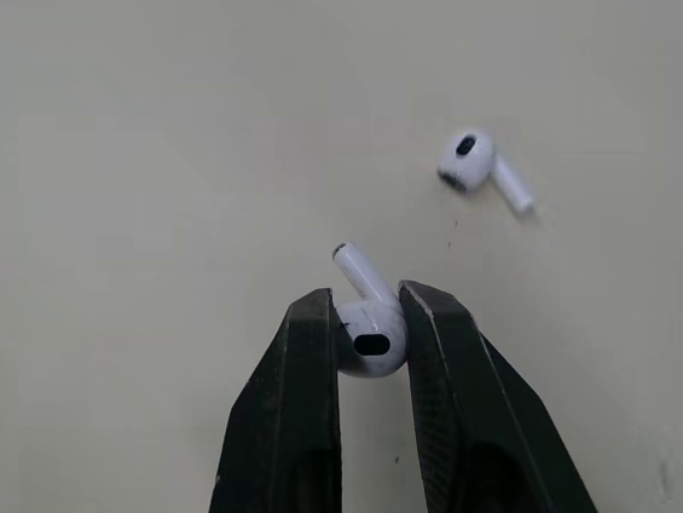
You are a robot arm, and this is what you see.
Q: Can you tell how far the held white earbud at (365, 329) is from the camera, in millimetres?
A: 87 millimetres.
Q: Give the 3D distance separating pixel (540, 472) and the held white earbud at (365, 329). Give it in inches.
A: 1.5 inches.
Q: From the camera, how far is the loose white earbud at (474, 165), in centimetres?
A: 13.2 centimetres.
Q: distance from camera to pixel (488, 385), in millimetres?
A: 67 millimetres.
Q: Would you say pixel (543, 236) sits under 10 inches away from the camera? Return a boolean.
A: True
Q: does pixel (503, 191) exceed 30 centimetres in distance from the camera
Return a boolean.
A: False
